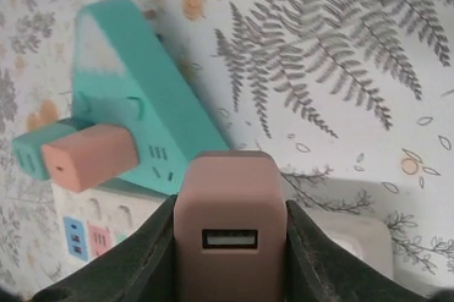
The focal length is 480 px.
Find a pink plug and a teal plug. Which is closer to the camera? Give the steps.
Pink plug: pixel (92, 159), depth ~ 28.0 cm
Teal plug: pixel (27, 157), depth ~ 31.0 cm
Comparison: 28.0 < 31.0
Closer: pink plug
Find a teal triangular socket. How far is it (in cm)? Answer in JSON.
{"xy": [133, 93], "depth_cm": 28.0}
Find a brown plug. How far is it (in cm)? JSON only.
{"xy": [228, 276], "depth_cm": 10.9}
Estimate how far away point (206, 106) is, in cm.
30.0
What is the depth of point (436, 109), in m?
0.200
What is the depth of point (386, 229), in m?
0.219
